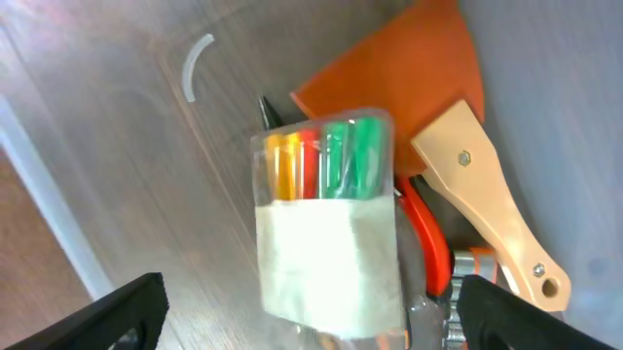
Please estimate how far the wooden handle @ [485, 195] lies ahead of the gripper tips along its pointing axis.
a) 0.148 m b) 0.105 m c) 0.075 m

c) 0.075 m

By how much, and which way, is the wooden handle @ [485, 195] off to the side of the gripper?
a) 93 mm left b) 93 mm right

b) 93 mm right

